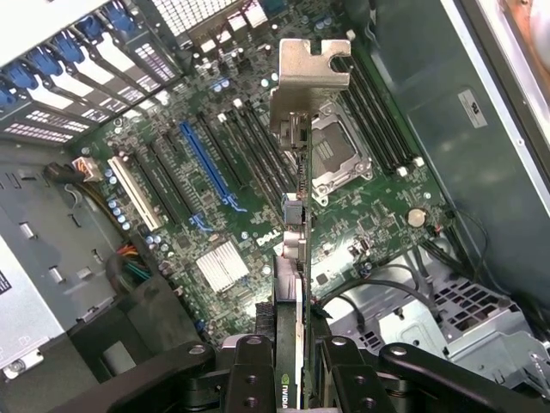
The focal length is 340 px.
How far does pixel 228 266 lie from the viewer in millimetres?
366

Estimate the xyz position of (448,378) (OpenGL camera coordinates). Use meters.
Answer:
(0.046, -0.045, -0.089)

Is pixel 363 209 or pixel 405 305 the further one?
pixel 363 209

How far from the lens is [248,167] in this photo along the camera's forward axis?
0.362 meters

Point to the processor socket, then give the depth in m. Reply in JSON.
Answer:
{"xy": [337, 149], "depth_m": 0.362}

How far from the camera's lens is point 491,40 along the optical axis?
0.697 feet

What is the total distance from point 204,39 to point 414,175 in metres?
0.262

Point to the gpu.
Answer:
(295, 245)

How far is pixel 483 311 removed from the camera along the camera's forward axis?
0.316m

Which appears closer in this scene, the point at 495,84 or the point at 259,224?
the point at 495,84

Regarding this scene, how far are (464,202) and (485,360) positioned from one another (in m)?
0.148

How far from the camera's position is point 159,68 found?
1.021 feet

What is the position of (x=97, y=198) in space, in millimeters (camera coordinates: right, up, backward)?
(-186, 13, -354)

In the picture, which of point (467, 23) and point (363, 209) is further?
point (363, 209)

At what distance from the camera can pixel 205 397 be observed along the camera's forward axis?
0.097 m

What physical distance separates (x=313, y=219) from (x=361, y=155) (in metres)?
0.086

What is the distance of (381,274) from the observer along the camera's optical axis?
0.378 m

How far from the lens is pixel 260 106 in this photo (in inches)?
14.09

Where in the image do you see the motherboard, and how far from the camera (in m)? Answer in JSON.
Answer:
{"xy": [214, 181], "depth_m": 0.360}

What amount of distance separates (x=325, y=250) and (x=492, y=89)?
0.712ft
